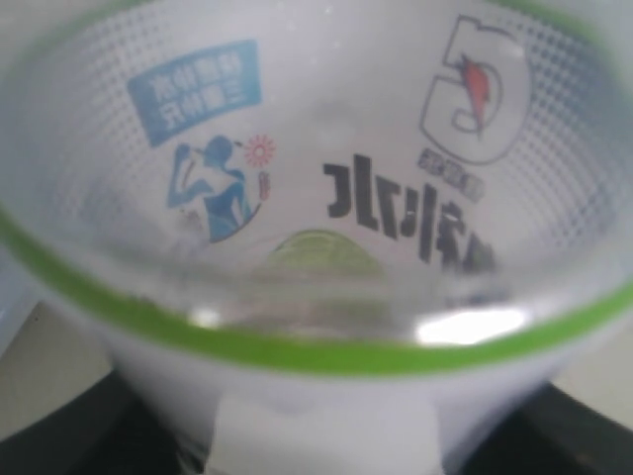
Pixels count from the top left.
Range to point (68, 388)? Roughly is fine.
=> 16 centimeters
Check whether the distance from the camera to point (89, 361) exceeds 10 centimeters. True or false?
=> True
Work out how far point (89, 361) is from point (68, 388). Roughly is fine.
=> 1 centimeter
